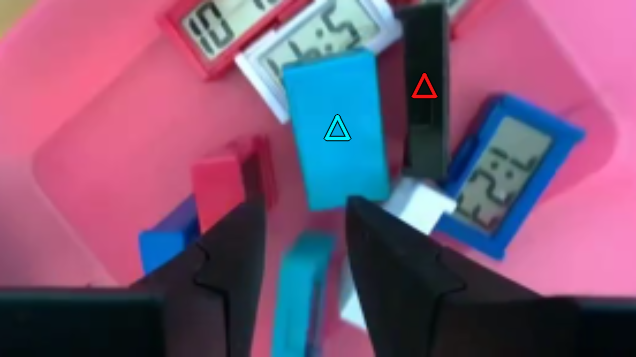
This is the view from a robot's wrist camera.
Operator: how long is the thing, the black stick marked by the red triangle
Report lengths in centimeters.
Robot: Estimated 6.1 centimeters.
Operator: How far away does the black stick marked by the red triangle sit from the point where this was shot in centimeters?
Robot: The camera is 13.6 centimeters from the black stick marked by the red triangle.
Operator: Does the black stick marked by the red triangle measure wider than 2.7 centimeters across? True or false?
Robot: False
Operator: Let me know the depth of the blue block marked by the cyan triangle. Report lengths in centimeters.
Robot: I'd estimate 14.7 centimeters.
